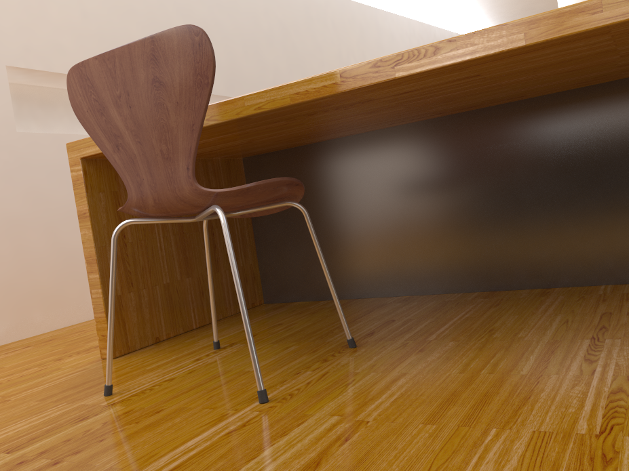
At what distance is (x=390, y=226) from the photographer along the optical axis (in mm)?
1988

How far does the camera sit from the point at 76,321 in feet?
8.20

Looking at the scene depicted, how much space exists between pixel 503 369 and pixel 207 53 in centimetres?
77

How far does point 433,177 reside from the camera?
1894mm

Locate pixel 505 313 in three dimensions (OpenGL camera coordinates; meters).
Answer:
(0.48, -0.20, -1.51)

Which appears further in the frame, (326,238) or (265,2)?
(265,2)

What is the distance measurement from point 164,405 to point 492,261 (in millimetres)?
1100

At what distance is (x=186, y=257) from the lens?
1.95 meters

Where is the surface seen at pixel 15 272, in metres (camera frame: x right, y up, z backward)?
(-1.13, -0.14, -2.30)

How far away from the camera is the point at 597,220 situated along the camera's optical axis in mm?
1672

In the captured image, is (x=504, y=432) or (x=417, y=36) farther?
(x=417, y=36)

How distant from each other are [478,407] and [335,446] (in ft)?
0.75

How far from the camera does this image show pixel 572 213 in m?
1.70

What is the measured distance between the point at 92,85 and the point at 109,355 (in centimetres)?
56

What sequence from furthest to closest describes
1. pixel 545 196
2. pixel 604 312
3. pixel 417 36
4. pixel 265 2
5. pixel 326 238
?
pixel 417 36 > pixel 265 2 > pixel 326 238 > pixel 545 196 > pixel 604 312

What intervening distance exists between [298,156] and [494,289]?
0.81 metres

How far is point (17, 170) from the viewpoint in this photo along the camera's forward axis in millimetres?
2344

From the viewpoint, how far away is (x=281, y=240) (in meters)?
2.21

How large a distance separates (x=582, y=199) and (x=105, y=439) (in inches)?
53.8

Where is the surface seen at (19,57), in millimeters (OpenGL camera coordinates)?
(-1169, 704, -2399)

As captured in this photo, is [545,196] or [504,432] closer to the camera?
[504,432]

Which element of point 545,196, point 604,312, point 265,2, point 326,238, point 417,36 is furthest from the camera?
point 417,36

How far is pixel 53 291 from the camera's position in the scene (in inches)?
95.5
